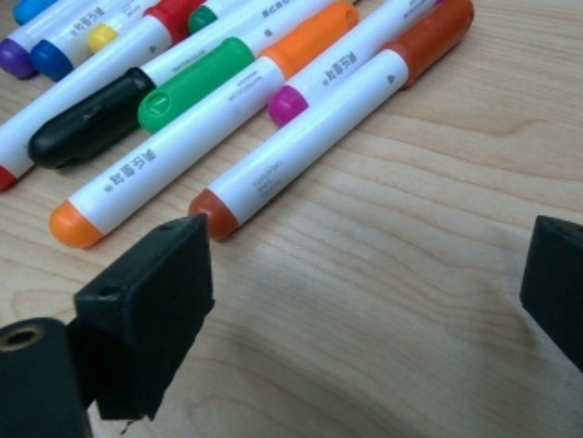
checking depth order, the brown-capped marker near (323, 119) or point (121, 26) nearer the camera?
The brown-capped marker near (323, 119).

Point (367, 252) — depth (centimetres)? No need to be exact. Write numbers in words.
Twelve centimetres.

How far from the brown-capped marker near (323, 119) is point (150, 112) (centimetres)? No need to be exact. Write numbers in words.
Six centimetres.

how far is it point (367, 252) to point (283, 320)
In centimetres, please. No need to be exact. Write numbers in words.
Three centimetres.

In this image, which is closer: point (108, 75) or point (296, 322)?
Point (296, 322).

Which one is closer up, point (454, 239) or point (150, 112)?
Point (454, 239).

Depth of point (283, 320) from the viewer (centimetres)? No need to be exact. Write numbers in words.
Eleven centimetres.

